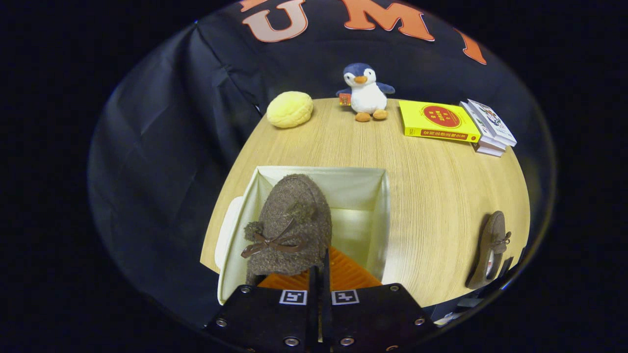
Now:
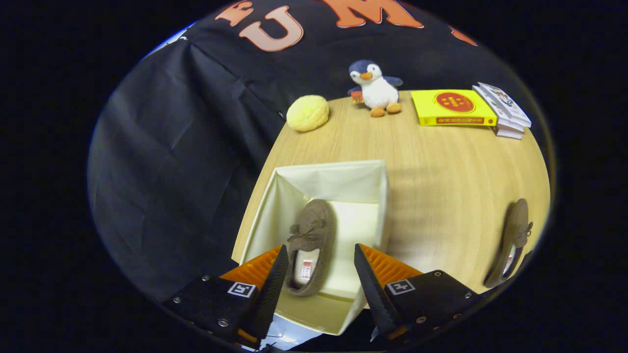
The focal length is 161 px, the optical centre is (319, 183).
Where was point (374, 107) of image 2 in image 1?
[360, 112]
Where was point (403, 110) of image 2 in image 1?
[389, 117]
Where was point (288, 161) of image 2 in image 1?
[263, 157]
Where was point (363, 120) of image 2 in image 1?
[347, 123]
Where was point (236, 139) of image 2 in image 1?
[207, 130]
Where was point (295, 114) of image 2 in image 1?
[277, 109]
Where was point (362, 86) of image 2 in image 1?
[353, 89]
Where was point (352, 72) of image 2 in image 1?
[346, 74]
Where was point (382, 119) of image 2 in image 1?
[367, 124]
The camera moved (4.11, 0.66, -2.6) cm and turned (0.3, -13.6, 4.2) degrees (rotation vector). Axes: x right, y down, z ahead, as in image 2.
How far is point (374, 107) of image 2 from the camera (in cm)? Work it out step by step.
In image 1: (360, 112)
Lens distortion: too large to triangulate
Depth ≈ 45.5 cm
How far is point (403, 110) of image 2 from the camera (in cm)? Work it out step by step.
In image 1: (389, 117)
Lens distortion: too large to triangulate
Depth ≈ 43.5 cm
